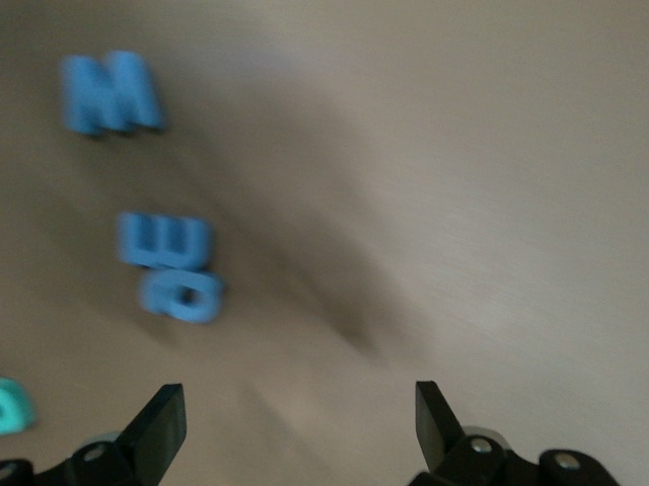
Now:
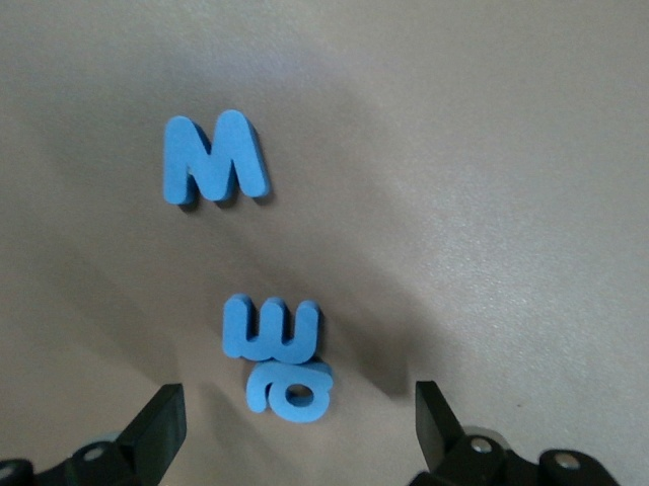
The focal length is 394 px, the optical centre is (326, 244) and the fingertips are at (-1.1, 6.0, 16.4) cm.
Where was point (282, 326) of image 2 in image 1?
[171, 236]
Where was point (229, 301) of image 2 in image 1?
[122, 214]
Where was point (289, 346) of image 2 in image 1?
[177, 253]
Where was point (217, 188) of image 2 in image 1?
[111, 117]
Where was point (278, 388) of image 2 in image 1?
[168, 290]
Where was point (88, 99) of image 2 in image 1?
out of view
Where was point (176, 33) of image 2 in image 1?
out of view
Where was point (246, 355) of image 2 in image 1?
[139, 261]
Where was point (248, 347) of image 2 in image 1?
[141, 254]
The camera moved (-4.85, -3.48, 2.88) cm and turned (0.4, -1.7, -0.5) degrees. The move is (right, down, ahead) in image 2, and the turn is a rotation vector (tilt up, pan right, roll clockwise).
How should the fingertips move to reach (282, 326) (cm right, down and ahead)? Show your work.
Same point in image 1: (171, 236)
Lens distortion: small
With the camera's turn undone = (171, 236) rotated by (-0.4, 1.7, 0.5) degrees = (184, 238)
Parallax in x = 184 − 282 = -98 px
Pixels from centre = 184 − 326 = -142 px
Depth = (focal length × move right − pixels from centre × move ahead) ÷ parallax = (394 × (-4.85) − (-142) × 2.88) ÷ (-98) = (-1910.9 − (-408.96)) ÷ (-98) = -1501.94 ÷ (-98) = 15.3 cm
Right of the camera = (x − centre x) × depth ÷ focal length = (282 − 326) × 15.3 ÷ 394 = -1.7 cm
Down from the camera = (y − centre y) × depth ÷ focal length = (326 − 244) × 15.3 ÷ 394 = 3.2 cm
Offset = (right, down, depth) − fingertips = (-1.7, 3.2, 15.3) − (-1.1, 6.0, 16.4) = (-0.6, -2.8, -1.1) cm
Between the fingers? no
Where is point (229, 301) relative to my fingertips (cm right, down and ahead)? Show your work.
Same point in image 1: (122, 214)
Lens distortion: small
With the camera's turn undone = (122, 214) rotated by (-0.4, 1.7, 0.5) degrees = (137, 215)
Parallax in x = 137 − 229 = -92 px
Pixels from centre = 137 − 326 = -189 px
Depth = (focal length × move right − pixels from centre × move ahead) ÷ parallax = (394 × (-4.85) − (-189) × 2.88) ÷ (-92) = (-1910.9 − (-544.32)) ÷ (-92) = -1366.58 ÷ (-92) = 14.9 cm
Right of the camera = (x − centre x) × depth ÷ focal length = (229 − 326) × 14.9 ÷ 394 = -3.7 cm
Down from the camera = (y − centre y) × depth ÷ focal length = (301 − 244) × 14.9 ÷ 394 = 2.2 cm
Offset = (right, down, depth) − fingertips = (-3.7, 2.2, 14.9) − (-1.1, 6.0, 16.4) = (-2.6, -3.8, -1.5) cm
Between the fingers? no
